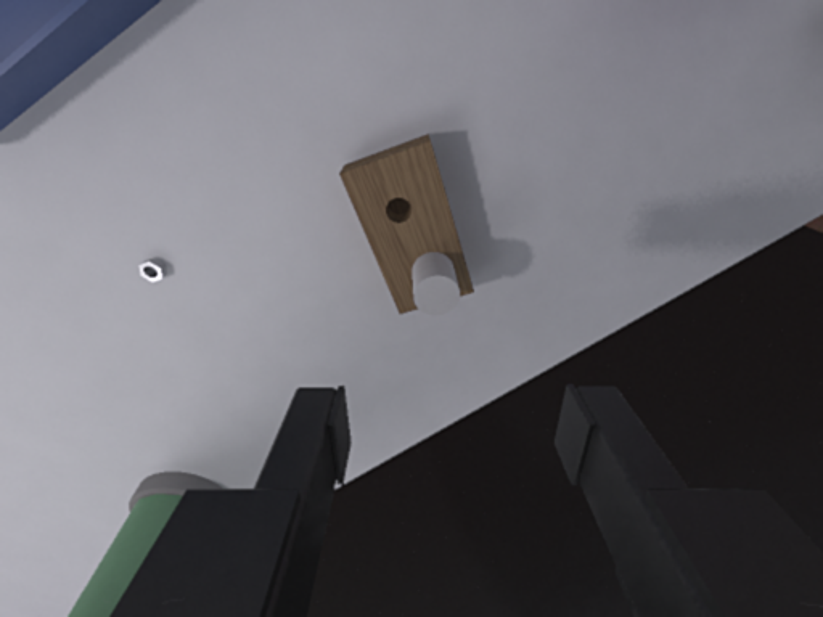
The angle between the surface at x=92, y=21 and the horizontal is 90 deg.
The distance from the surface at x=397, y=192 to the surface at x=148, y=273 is 17 centimetres.
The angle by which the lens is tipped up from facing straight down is 33 deg.
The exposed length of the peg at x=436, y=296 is 3 centimetres.
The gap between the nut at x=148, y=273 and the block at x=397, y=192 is 14 centimetres.
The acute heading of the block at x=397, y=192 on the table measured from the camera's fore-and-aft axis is 17 deg.
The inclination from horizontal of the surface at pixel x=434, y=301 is 0 deg.
